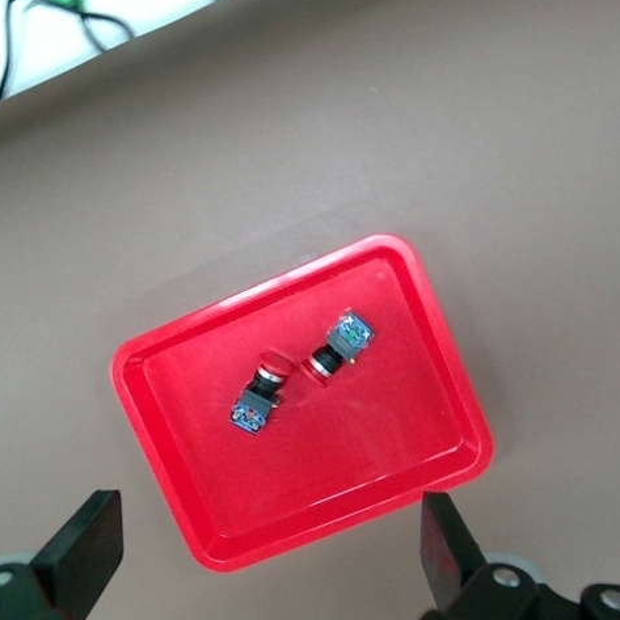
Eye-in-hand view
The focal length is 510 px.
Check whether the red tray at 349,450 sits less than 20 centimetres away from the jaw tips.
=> no
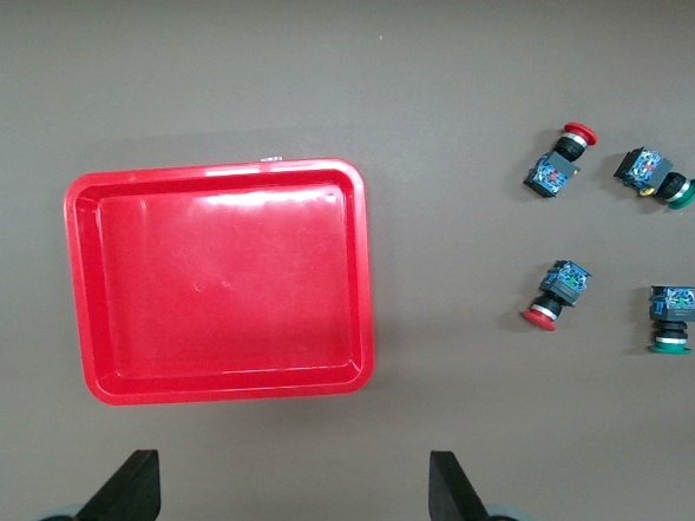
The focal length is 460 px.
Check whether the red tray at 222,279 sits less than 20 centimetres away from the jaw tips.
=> no
